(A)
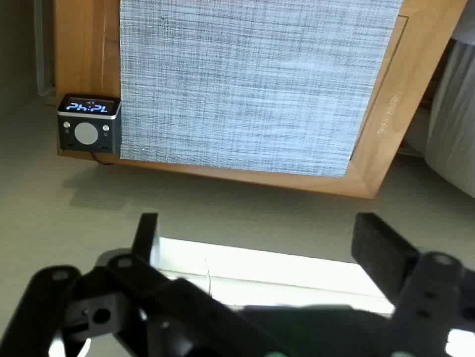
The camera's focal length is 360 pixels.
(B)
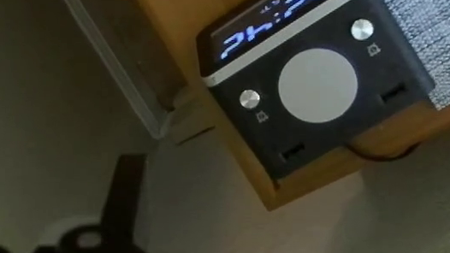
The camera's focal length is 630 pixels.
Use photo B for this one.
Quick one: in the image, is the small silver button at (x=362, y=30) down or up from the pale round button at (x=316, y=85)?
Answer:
up
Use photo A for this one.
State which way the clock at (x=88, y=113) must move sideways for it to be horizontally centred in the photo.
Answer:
right
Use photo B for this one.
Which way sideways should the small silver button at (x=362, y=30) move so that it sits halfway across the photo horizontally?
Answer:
left
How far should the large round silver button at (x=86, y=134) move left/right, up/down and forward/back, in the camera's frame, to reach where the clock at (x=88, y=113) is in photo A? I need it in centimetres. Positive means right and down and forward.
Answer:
(0.6, -3.5, -0.8)
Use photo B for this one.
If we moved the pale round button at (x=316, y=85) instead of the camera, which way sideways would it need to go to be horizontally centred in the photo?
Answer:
left
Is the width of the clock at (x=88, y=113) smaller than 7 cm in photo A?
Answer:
nope
